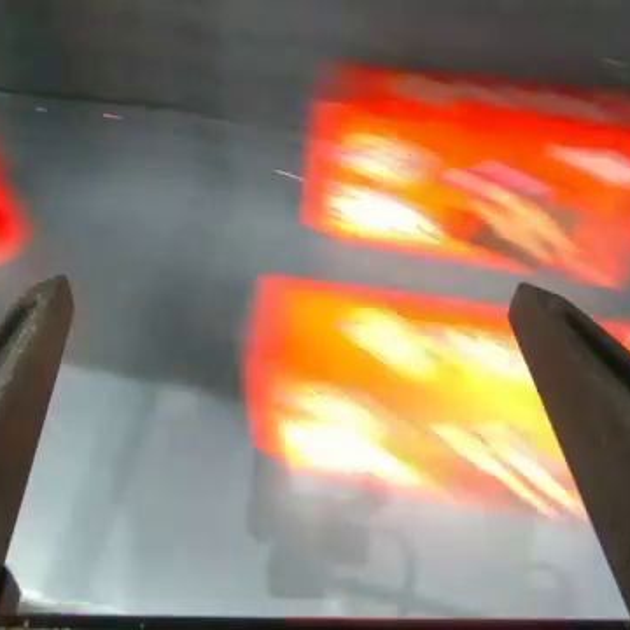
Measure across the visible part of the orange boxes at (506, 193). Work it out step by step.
Physical size ≈ 11.3 cm
Edges: (495, 266), (522, 88)
Size in the image = √((522 - 495)² + (266 - 88)²) = 180 px
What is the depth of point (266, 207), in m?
0.422
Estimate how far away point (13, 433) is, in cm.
9.2
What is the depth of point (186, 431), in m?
0.328
